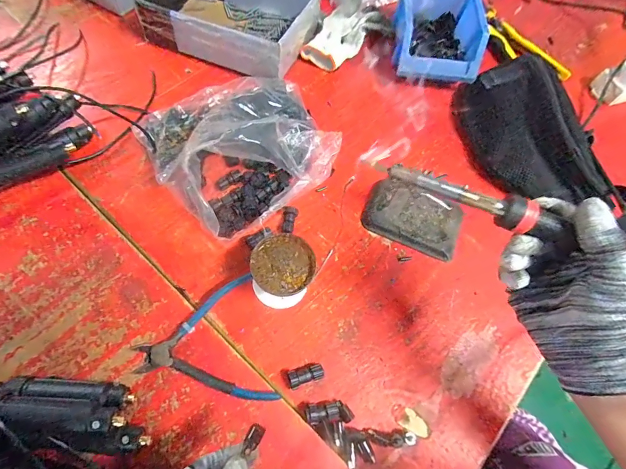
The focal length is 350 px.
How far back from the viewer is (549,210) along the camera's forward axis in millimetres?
268

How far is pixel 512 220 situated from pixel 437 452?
25.0 cm

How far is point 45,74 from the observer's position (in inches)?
20.76

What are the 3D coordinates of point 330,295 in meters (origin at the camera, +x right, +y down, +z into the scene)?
(0.019, 0.073, 0.421)

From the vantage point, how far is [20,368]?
340 millimetres

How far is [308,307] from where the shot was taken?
1.354 feet

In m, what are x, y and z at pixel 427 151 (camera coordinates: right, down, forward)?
(0.164, -0.121, 0.531)

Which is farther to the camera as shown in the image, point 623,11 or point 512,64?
point 623,11

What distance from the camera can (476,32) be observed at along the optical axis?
0.555 meters

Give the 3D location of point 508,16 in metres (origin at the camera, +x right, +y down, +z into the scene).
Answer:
(0.366, -0.413, 0.703)

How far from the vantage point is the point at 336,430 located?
0.358m

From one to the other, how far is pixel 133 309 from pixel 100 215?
137mm

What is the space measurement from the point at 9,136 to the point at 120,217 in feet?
0.503

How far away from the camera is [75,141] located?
0.446 m

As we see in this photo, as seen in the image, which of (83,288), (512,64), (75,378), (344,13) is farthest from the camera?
(344,13)

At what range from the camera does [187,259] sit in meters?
0.422

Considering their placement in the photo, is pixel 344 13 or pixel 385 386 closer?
pixel 385 386

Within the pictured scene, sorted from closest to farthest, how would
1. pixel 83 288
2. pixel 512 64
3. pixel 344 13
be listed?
pixel 83 288 → pixel 512 64 → pixel 344 13

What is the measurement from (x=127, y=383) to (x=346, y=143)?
16.14 inches

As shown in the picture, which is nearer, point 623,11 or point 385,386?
point 385,386

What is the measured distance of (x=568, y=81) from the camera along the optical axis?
24.40 inches

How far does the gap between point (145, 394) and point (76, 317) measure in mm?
118

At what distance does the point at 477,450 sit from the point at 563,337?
0.176m
